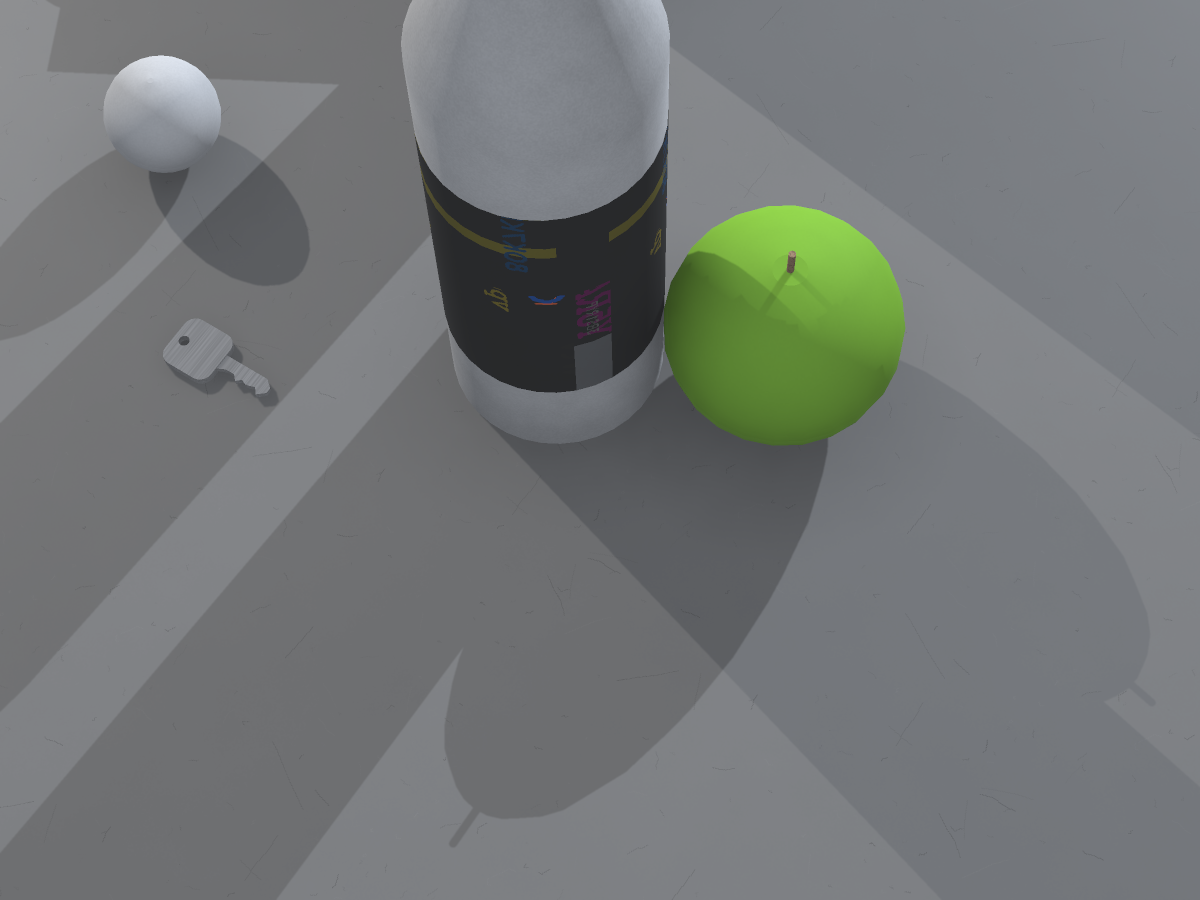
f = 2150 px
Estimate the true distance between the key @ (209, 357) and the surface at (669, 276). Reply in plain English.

About 16.9 centimeters, straight-line.

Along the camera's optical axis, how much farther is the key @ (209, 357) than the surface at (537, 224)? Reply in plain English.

Around 14.7 centimeters deeper.

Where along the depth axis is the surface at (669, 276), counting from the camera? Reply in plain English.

The surface at (669, 276) sits about 78.8 centimeters away.

